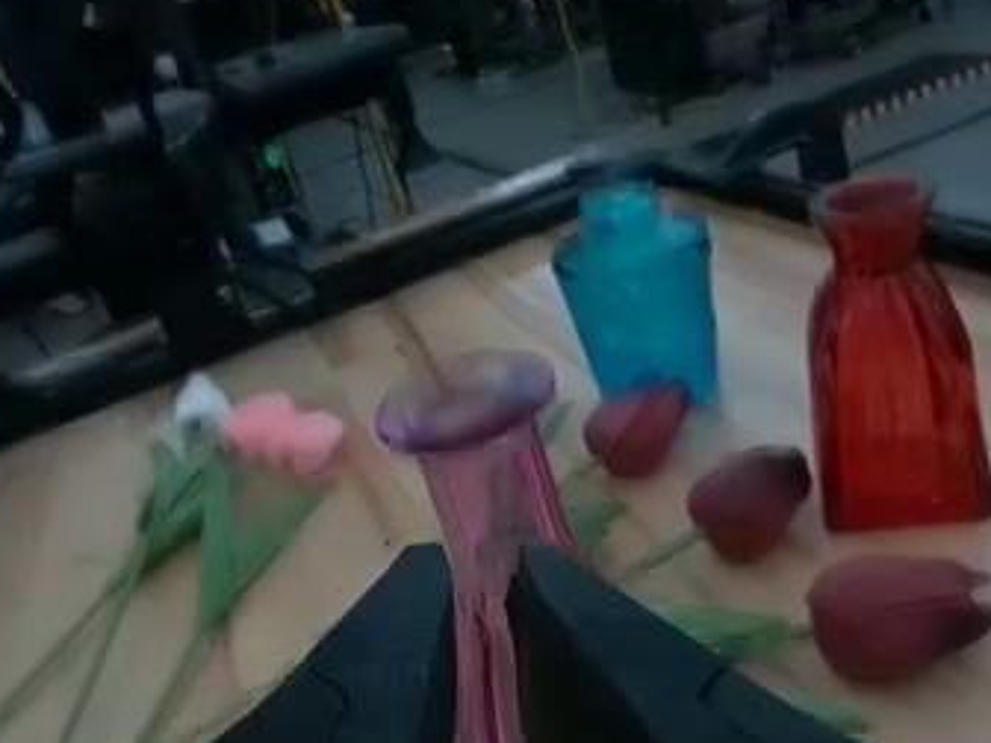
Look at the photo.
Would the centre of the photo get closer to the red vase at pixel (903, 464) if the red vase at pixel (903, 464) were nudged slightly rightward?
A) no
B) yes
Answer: A) no
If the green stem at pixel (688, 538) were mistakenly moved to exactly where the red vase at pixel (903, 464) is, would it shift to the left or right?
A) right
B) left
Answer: A) right
